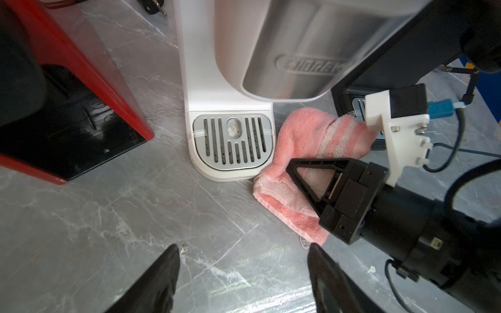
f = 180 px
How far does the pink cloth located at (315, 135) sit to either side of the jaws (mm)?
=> 88 millimeters to the right.
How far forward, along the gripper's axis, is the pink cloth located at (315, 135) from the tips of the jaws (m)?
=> About 0.141 meters.
